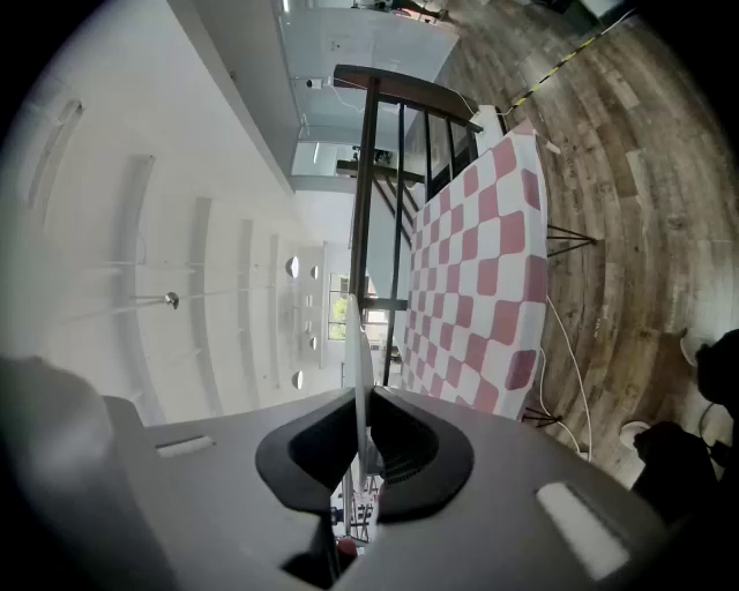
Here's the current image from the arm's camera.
Prompt: In this image, which is closer: the checked table at (484, 266) or the point at (214, 373)?
Response: The checked table at (484, 266)

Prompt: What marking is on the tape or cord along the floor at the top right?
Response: Yellow and black stripes

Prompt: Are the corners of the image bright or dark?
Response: Dark

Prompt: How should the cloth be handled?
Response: Pinch an edge and lift gently

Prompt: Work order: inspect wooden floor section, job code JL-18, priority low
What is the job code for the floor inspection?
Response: JL-18

